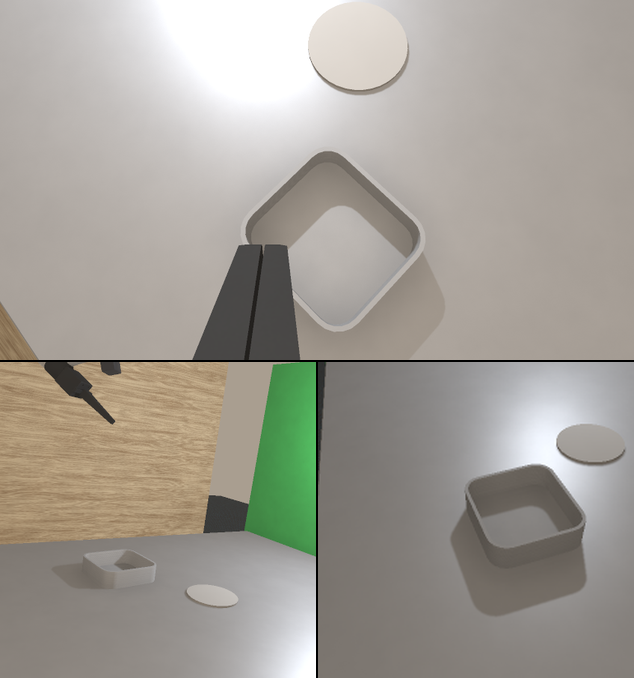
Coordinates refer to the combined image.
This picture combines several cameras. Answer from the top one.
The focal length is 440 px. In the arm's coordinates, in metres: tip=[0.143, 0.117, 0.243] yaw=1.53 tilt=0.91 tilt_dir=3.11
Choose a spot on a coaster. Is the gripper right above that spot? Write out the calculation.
Coaster: pixel (357, 47)
Spot straight below the gripper: (305, 291)
Error right in the picture ≈ 0.050 m
Error up in the picture ≈ 0.246 m
Picture right, in the arm's axes = (cos(yaw), sin(yaw)) = (cos(1.53), sin(1.53)) = (0.041, 0.999)
Picture up, in the arm's axes = (-sin(yaw), cos(yaw)) = (-0.999, 0.041)
Move = error right × picture right + error up × picture up = 0.050 × (0.041, 0.999) + 0.246 × (-0.999, 0.041) = (-0.244, 0.060) m
New position = tip + move = (0.143, 0.117) + (-0.244, 0.060) = (-0.101, 0.177) m
Length of the move = √((-0.244)² + 0.060²) = 0.251 m
Lined up (within 0.02 m)? 0.251 ≥ 0.02, so no
